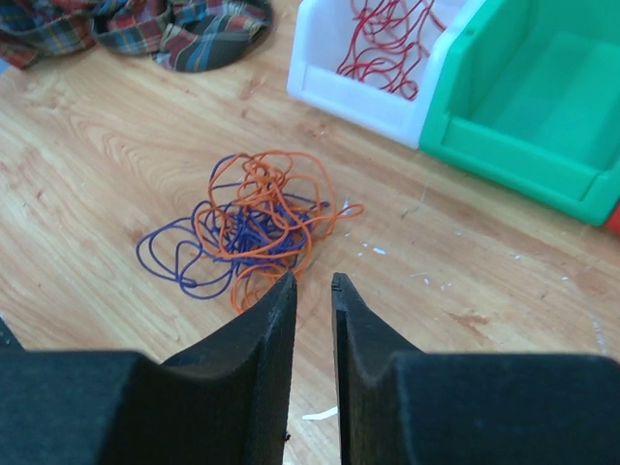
### how much farther is the spot at pixel (15, 67) compared to the spot at pixel (411, 161)
Give it in cm. Round it.
18

### Could you estimate how far the spot at pixel (63, 73) is from the camera, in cm? Round it.
49

### please estimate depth for the spot at pixel (425, 357)
Give it in cm. Round it.
3

### the depth at the spot at pixel (317, 427), in cm? Round it.
25

### Tell me: the spot at pixel (7, 346) or the spot at pixel (449, 77), which is nearer the camera?
spot at pixel (449, 77)

### Tell me the distance between the spot at pixel (7, 346) and the spot at pixel (411, 161). Give it in cm. Round it.
36

### Between the spot at pixel (15, 67) and the spot at pixel (425, 357), how far is it, in cm? Round it.
61

